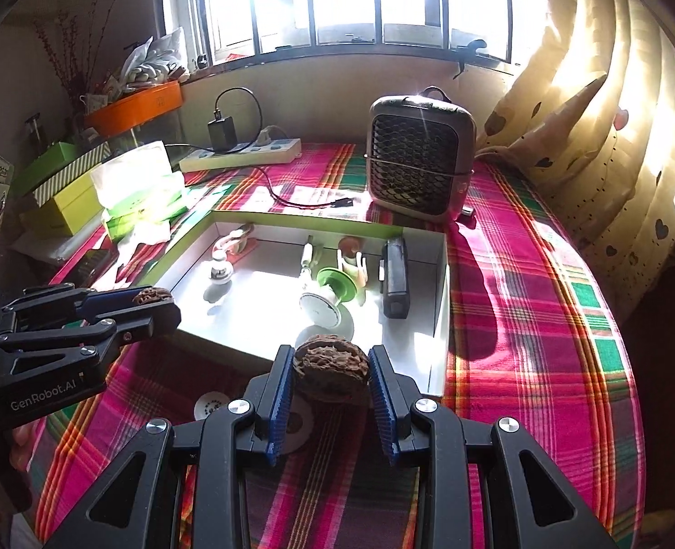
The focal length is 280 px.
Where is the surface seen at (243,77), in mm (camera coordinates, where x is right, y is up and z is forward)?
(-220, 474, 522)

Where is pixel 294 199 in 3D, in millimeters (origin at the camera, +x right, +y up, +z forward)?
(-56, 99, 356)

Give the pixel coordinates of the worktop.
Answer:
[535, 296]

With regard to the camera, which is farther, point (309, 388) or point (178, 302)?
point (178, 302)

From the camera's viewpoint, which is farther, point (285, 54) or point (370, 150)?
point (285, 54)

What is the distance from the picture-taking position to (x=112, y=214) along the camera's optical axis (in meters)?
0.307

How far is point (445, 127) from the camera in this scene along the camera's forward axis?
0.223 metres

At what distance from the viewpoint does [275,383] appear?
91mm

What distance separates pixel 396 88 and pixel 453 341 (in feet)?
1.722

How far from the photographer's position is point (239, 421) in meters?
0.069

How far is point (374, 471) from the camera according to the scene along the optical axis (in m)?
0.130

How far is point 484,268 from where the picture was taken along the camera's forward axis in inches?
9.79

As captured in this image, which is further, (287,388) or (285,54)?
(285,54)

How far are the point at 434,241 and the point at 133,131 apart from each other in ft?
2.231

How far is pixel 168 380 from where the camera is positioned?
17.4cm

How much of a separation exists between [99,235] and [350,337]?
46.2cm

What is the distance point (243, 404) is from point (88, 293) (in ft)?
0.441

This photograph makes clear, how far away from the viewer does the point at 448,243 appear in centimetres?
27.6
